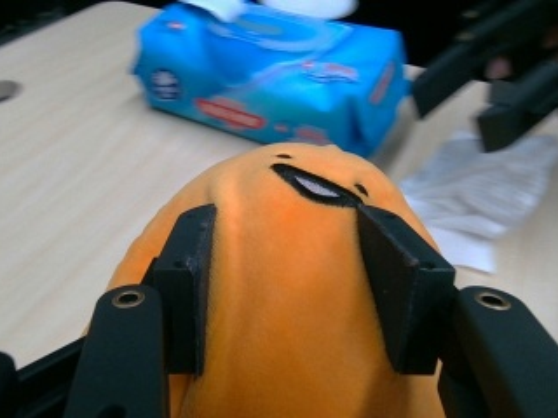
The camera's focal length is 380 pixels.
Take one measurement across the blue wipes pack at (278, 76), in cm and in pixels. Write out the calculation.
Physical size ≈ 21.2 cm
Opposite edges: (140, 50), (400, 100)
Apparent size = sqrt((400 - 140)^2 + (100 - 50)^2) = 265 px
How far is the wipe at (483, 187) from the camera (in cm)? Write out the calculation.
Physical size ≈ 7.4 cm
Opposite edges: (434, 156), (526, 215)
Apparent size = sqrt((526 - 434)^2 + (215 - 156)^2) = 109 px
Distance from the camera = focal length * physical size / apparent size = 380 * 7.4 / 109 = 25.8 cm
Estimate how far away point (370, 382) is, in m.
0.08
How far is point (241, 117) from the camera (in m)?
0.29
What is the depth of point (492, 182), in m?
0.28
